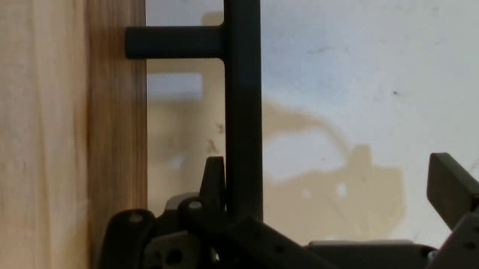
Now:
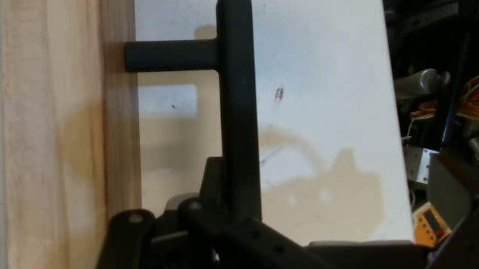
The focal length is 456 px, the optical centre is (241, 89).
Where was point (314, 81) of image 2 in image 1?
out of view
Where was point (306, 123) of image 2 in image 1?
out of view
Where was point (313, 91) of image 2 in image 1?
out of view
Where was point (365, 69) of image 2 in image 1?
out of view
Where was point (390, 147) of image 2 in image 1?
out of view
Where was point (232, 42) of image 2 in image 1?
moved
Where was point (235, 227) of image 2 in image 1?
on the gripper
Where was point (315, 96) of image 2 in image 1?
out of view
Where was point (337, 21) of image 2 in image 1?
out of view
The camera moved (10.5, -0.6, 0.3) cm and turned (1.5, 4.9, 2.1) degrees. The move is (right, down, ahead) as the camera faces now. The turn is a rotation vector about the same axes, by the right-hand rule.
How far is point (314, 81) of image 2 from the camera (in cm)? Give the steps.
Same point in image 1: out of view, so can't triangulate
Estimated depth ≈ 27.3 cm
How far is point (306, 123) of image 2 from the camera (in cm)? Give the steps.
Same point in image 1: out of view, so can't triangulate
Estimated depth ≈ 27.1 cm
